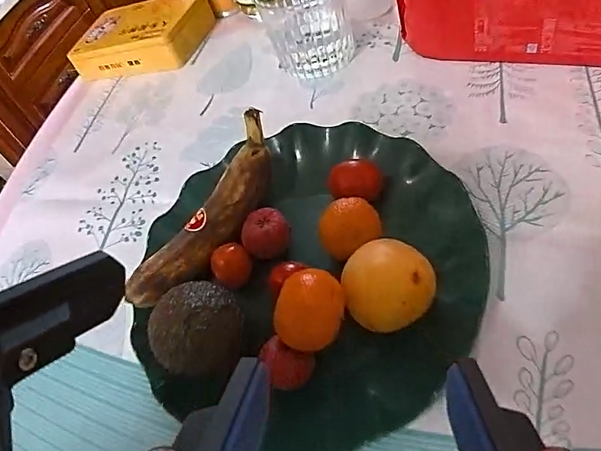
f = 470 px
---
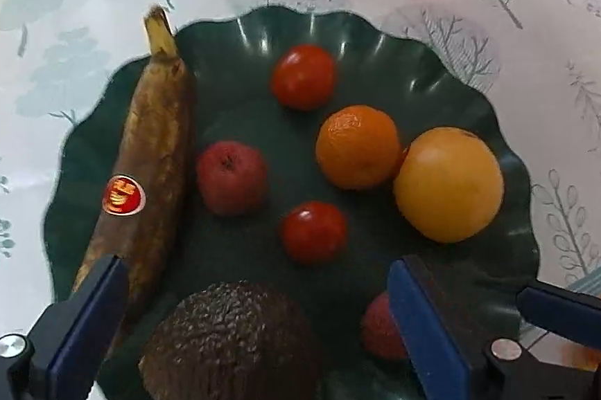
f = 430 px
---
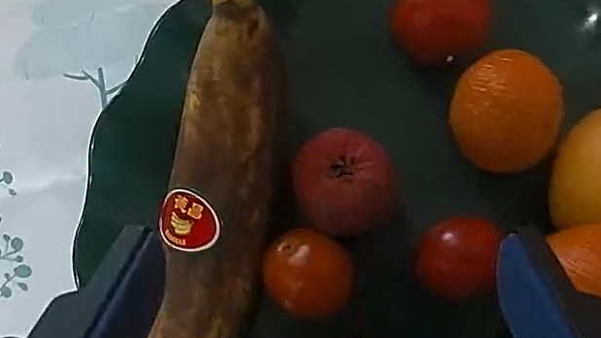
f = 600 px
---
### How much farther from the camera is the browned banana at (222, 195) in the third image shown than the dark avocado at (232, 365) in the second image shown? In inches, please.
2.0 inches

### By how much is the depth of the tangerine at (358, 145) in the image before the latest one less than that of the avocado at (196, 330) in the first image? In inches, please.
2.3 inches

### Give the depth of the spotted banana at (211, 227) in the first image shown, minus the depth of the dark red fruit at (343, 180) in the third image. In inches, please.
5.0 inches

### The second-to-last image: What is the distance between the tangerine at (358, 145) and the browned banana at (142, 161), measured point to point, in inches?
3.8 inches

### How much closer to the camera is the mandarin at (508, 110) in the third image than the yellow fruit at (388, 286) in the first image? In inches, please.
2.8 inches

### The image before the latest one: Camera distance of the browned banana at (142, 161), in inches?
7.3 inches

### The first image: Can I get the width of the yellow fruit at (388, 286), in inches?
2.0 inches

